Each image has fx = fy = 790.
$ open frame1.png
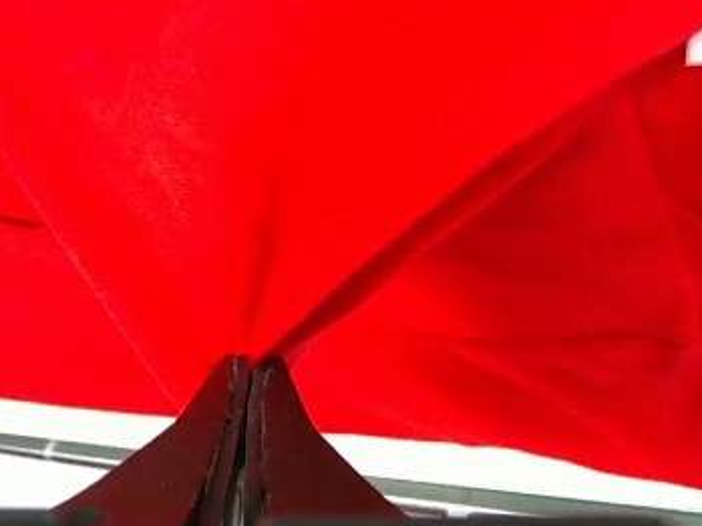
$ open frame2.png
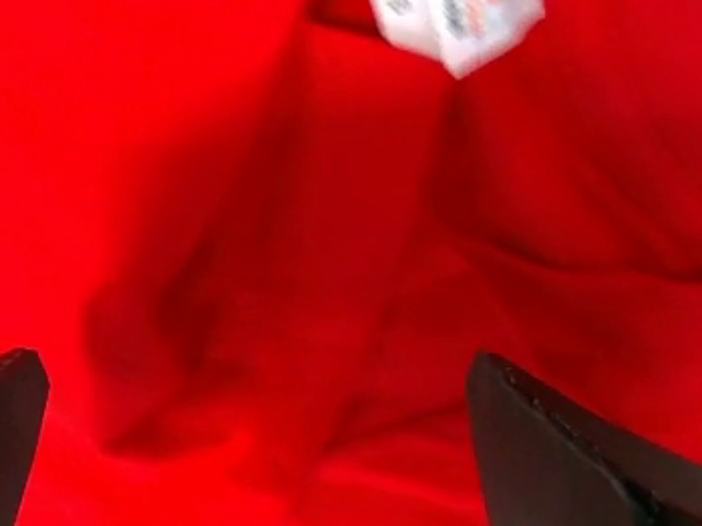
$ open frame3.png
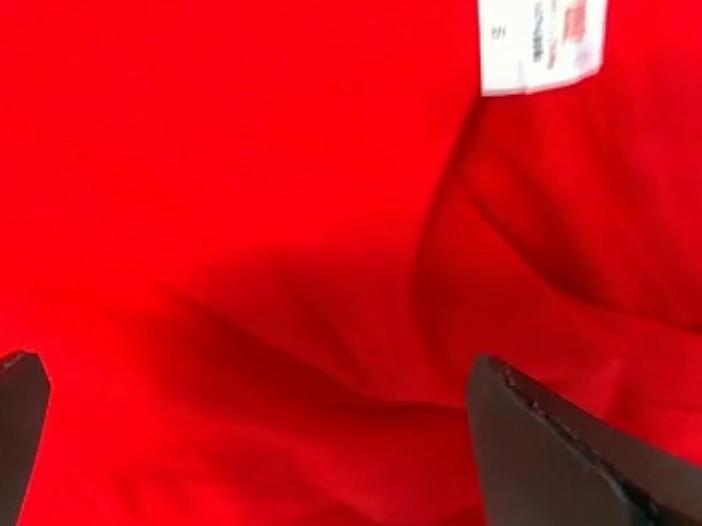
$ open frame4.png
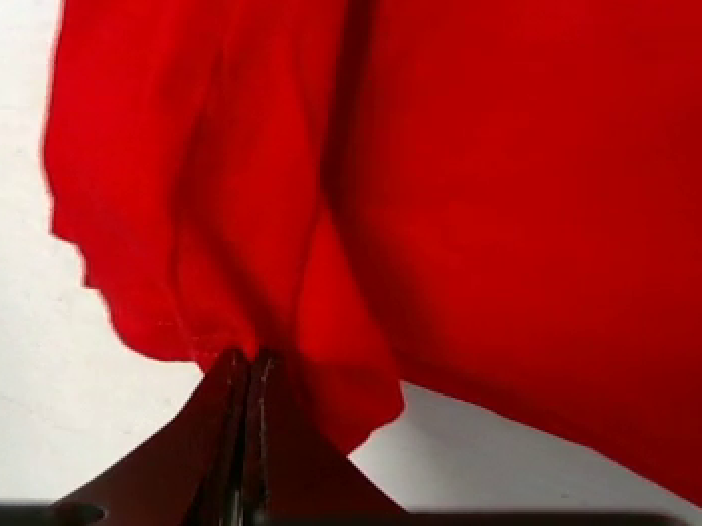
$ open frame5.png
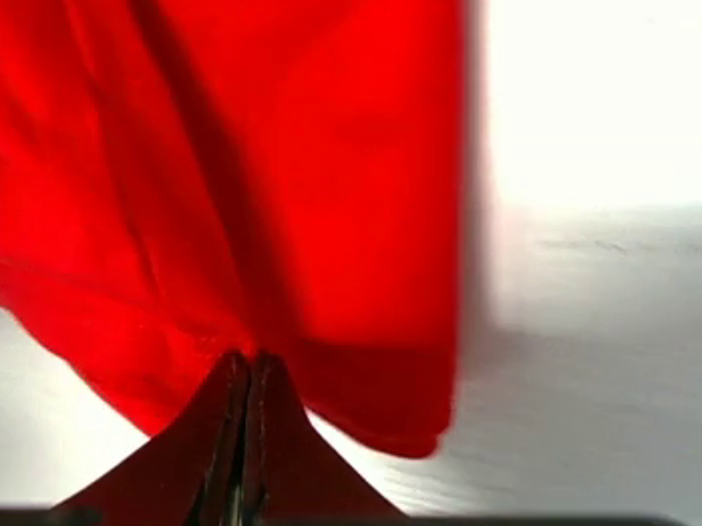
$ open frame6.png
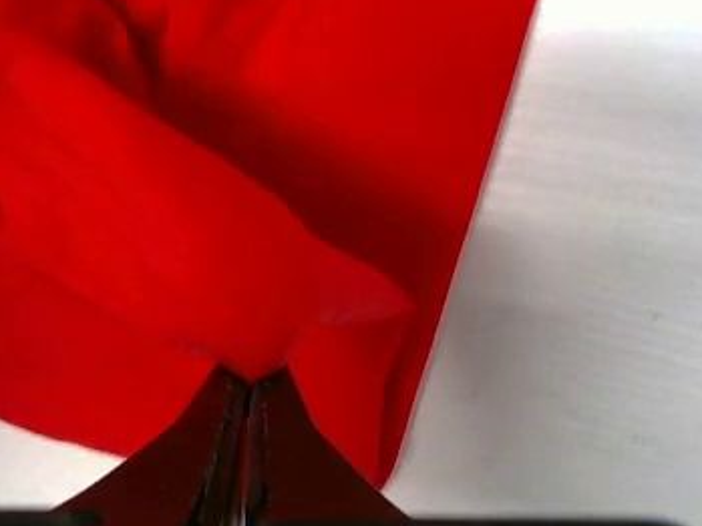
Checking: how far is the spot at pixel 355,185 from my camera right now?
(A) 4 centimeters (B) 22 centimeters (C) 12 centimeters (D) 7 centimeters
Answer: (B) 22 centimeters
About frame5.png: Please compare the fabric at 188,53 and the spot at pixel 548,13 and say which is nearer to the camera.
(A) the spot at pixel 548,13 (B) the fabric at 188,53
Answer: (A) the spot at pixel 548,13
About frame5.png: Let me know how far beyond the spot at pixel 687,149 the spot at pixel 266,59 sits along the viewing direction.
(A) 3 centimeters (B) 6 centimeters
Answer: (A) 3 centimeters
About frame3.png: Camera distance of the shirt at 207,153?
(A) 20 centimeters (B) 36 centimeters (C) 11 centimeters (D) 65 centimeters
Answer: (A) 20 centimeters
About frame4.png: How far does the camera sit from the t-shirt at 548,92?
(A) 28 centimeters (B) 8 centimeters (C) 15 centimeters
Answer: (C) 15 centimeters
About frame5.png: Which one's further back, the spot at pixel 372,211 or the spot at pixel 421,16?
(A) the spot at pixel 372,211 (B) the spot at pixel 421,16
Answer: (A) the spot at pixel 372,211
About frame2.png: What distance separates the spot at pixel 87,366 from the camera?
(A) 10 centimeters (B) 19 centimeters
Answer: (B) 19 centimeters
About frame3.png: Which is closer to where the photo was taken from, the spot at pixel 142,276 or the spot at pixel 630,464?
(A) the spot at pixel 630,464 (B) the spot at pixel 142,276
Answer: (A) the spot at pixel 630,464
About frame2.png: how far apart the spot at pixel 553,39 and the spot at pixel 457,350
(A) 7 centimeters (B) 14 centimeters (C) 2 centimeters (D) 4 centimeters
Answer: (A) 7 centimeters
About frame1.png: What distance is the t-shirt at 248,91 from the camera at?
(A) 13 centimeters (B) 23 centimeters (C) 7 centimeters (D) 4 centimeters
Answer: (B) 23 centimeters
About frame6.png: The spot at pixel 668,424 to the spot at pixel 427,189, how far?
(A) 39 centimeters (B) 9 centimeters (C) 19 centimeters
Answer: (B) 9 centimeters
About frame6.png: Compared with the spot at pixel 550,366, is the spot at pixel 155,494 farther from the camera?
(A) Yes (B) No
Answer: (B) No
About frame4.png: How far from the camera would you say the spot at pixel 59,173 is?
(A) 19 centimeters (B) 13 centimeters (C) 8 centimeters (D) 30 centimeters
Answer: (A) 19 centimeters
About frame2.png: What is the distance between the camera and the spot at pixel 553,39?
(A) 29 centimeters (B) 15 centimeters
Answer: (B) 15 centimeters
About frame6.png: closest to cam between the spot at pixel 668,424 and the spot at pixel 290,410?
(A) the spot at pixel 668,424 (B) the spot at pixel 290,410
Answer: (B) the spot at pixel 290,410
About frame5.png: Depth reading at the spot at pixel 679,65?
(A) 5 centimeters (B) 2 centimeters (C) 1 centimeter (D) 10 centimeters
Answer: (D) 10 centimeters
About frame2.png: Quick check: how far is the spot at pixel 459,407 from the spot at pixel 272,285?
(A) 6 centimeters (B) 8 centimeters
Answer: (A) 6 centimeters
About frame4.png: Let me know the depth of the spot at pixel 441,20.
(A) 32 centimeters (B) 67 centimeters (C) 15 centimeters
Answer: (C) 15 centimeters
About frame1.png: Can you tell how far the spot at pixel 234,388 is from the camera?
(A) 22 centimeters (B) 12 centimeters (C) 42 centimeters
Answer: (B) 12 centimeters
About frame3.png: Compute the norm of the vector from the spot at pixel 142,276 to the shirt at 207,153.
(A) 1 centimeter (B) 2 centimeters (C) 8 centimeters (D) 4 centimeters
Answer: (D) 4 centimeters
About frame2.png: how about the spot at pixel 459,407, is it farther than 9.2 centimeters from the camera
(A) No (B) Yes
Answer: (B) Yes
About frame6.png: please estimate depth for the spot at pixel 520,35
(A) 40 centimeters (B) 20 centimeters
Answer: (B) 20 centimeters
